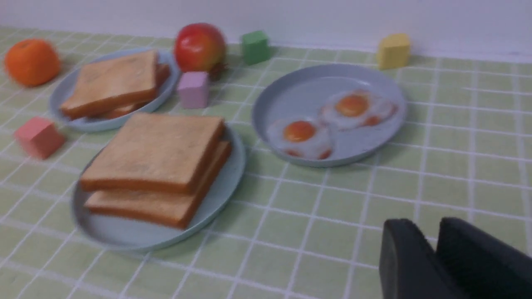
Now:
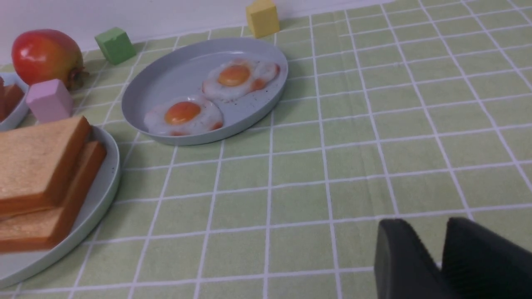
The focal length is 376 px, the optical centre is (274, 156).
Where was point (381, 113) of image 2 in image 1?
[481, 182]
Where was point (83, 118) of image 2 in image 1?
[222, 119]
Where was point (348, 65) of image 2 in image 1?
[463, 123]
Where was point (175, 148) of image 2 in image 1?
[286, 164]
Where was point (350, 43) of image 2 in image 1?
[471, 99]
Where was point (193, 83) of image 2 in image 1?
[313, 102]
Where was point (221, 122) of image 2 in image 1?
[331, 150]
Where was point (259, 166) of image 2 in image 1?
[356, 204]
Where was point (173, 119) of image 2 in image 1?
[291, 136]
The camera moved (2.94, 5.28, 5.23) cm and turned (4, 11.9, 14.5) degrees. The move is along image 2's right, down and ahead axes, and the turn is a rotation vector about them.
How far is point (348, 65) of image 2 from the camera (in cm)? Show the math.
Match in image 1: (463, 123)
Lens distortion: small
Without the rotation = (463, 123) rotated by (-4, -11.9, -14.5) degrees = (363, 117)
Shift in y = 117 - 65 = 52 px
Pixels from centre = 117 - 156 = -39 px
Depth = (focal length · move down - pixels from centre · move ahead) / shift = (376 · 5.28 - (-39) · 5.23) / 52 = (1985.28 - (-203.97)) / 52 = 2189.25 / 52 = 42.1 cm
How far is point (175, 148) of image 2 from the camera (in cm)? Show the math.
Match in image 1: (286, 164)
Lens distortion: small
Without the rotation = (286, 164) rotated by (-4, -11.9, -14.5) degrees = (213, 197)
Shift in y = 197 - 148 = 49 px
Pixels from centre = 197 - 156 = 41 px
Depth = (focal length · move down - pixels from centre · move ahead) / shift = (376 · 5.28 - 41 · 5.23) / 49 = (1985.28 - 214.43) / 49 = 1770.85 / 49 = 36.1 cm
